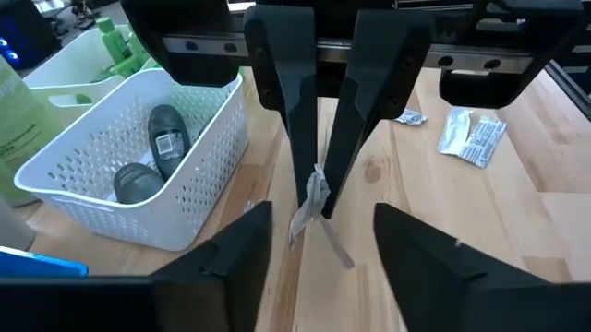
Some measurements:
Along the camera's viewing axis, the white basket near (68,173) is twenty-nine centimetres out.
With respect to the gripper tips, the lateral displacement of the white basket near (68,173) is twenty-four centimetres to the left.
